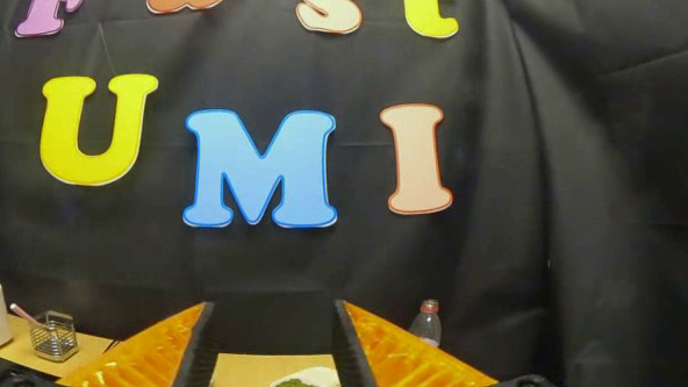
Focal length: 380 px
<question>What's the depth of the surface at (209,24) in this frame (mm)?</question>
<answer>It's about 852 mm away.</answer>
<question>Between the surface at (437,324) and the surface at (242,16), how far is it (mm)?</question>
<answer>My estimate is 952 mm.</answer>
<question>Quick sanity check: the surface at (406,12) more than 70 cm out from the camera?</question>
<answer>yes</answer>
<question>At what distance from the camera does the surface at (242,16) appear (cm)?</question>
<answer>Roughly 87.3 cm from the viewpoint.</answer>
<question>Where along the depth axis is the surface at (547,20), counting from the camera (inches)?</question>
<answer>Around 34.0 in.</answer>
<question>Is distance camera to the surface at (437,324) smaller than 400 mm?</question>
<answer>no</answer>
